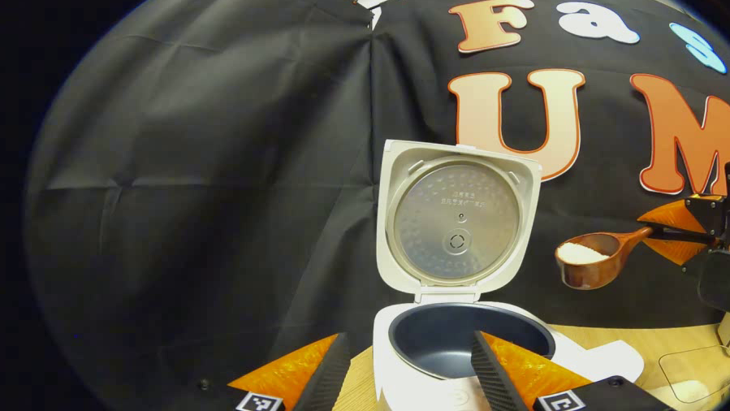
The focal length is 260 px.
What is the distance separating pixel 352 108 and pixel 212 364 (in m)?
0.867

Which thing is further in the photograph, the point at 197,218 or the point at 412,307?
the point at 197,218

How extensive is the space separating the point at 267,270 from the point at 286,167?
0.893 feet

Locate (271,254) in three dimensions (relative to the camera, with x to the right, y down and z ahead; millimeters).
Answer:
(-217, 122, 560)

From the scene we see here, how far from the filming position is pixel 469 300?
34.9 centimetres

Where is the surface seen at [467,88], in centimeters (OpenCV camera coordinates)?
(24.3, -34.5, 56.1)

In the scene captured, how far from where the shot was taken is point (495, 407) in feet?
0.224

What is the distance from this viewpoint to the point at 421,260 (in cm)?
35.1

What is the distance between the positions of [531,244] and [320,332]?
22.02 inches

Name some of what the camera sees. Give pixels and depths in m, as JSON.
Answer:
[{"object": "rice cooker", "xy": [449, 385], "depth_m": 0.123}]

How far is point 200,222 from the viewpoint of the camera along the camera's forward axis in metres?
0.456

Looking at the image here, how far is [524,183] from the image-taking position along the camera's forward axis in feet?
1.064

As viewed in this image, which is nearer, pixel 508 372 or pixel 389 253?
pixel 508 372

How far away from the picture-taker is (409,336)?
0.292 meters

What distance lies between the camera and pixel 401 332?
27.3 centimetres

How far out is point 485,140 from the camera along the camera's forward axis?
0.527 metres

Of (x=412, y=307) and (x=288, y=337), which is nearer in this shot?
(x=412, y=307)

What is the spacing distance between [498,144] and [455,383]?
52.9cm
